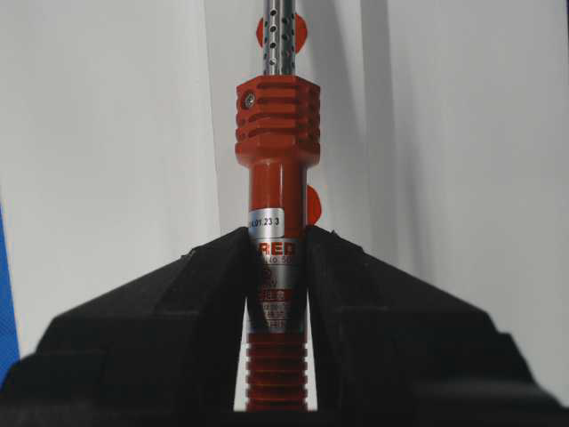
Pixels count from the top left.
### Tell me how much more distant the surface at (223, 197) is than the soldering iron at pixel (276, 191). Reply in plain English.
The depth of the surface at (223, 197) minus the depth of the soldering iron at pixel (276, 191) comes out to 6.1cm.

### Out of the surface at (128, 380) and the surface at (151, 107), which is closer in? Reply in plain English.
From the camera's viewpoint, the closer of the surface at (128, 380) and the surface at (151, 107) is the surface at (128, 380).

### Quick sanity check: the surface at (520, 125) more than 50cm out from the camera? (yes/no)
no

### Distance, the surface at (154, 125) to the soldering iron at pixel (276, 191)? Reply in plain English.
Going straight from the surface at (154, 125) to the soldering iron at pixel (276, 191) covers 9.7cm.

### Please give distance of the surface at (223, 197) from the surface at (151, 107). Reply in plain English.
A straight line from the surface at (223, 197) to the surface at (151, 107) would be 5.1cm long.

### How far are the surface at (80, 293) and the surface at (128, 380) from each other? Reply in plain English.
A string stretched from the surface at (80, 293) to the surface at (128, 380) would measure 17.9cm.

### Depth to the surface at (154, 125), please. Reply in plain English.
The estimated depth of the surface at (154, 125) from the camera is 23.3cm.

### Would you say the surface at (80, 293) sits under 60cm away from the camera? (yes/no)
yes

